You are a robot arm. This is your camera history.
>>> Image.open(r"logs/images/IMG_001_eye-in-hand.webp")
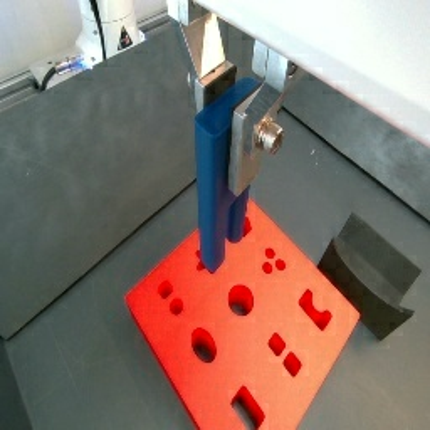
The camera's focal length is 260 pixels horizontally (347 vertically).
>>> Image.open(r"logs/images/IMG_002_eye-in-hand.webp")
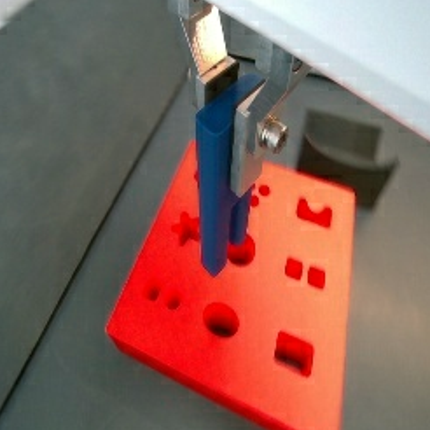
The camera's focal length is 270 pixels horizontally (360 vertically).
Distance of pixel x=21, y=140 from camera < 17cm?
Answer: No
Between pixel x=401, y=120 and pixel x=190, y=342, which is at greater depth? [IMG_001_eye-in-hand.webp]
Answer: Pixel x=190, y=342
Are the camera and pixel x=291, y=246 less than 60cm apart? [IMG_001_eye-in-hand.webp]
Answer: Yes
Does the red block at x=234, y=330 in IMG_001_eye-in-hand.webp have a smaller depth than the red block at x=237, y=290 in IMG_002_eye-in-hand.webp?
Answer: No
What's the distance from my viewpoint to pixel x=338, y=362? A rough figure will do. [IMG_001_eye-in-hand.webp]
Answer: 37cm
